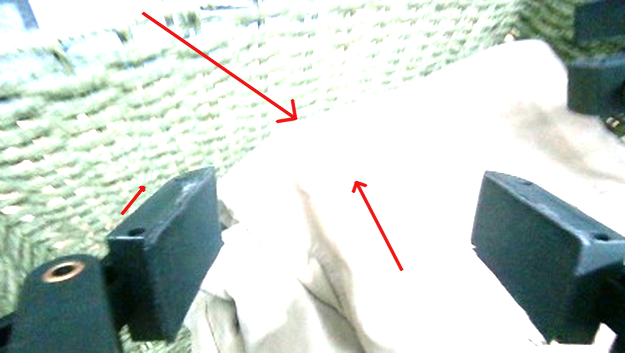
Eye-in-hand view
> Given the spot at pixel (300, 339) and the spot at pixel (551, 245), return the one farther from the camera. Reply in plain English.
When the spot at pixel (300, 339) and the spot at pixel (551, 245) are compared by camera distance, the farther is the spot at pixel (300, 339).
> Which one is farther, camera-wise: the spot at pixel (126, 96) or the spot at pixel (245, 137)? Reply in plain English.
Comparing the spot at pixel (245, 137) and the spot at pixel (126, 96), the more distant object is the spot at pixel (245, 137).
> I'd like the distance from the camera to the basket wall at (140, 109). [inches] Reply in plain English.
In camera coordinates, the basket wall at (140, 109) has a depth of 5.8 inches.
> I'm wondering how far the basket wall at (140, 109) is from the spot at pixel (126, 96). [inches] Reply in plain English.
A string stretched from the spot at pixel (126, 96) to the basket wall at (140, 109) would measure 0.3 inches.
